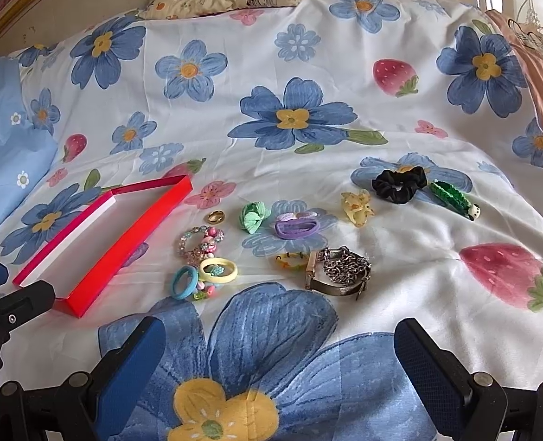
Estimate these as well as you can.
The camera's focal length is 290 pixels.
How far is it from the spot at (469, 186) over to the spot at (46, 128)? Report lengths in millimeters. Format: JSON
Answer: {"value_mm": 1144}
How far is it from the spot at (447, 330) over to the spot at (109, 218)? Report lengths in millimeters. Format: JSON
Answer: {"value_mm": 523}
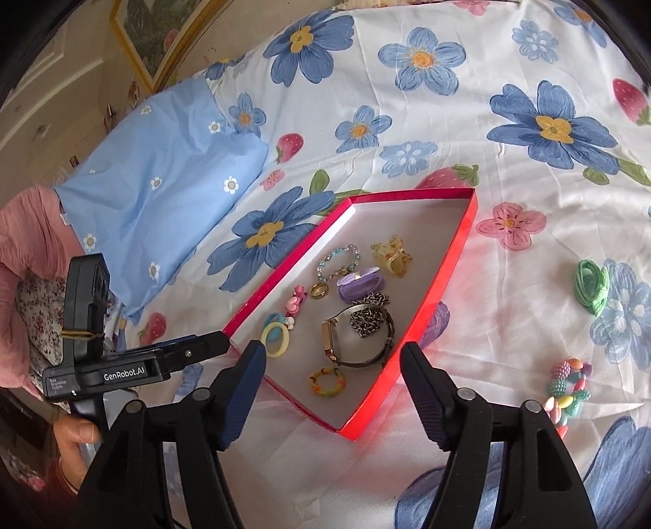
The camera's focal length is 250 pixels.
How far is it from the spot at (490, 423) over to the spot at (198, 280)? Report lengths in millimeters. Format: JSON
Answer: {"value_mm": 526}
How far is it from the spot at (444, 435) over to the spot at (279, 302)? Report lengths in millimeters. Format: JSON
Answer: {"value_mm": 275}
